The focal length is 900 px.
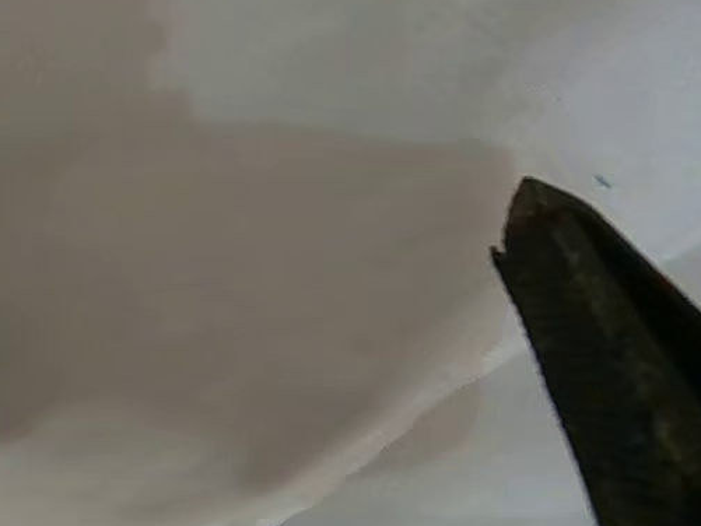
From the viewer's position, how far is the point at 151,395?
154 mm

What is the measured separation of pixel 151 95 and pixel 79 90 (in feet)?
0.040

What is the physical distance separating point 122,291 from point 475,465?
0.070m

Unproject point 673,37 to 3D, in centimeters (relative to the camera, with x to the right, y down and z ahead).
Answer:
(5.5, -4.0, 17.2)

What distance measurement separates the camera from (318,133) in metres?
0.155

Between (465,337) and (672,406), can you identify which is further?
(465,337)

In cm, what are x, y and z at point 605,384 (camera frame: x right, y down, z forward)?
(2.6, 1.3, 10.5)

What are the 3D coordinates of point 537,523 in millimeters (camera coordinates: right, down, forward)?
(32, 47, 173)

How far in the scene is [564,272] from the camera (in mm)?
116

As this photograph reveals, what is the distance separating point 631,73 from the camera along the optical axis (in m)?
0.172

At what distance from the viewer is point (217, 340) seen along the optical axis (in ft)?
0.513

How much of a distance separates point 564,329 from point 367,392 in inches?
2.17

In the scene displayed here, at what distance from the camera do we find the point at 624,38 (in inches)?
6.69

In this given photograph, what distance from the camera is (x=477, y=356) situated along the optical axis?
168 millimetres

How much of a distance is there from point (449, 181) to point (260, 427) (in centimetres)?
5.4

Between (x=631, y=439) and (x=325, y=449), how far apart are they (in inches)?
2.91

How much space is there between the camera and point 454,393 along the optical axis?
16.7 cm

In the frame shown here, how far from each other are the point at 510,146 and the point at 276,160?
0.041m

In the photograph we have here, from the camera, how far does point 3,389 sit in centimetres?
14.4

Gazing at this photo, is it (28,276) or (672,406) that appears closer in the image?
(672,406)
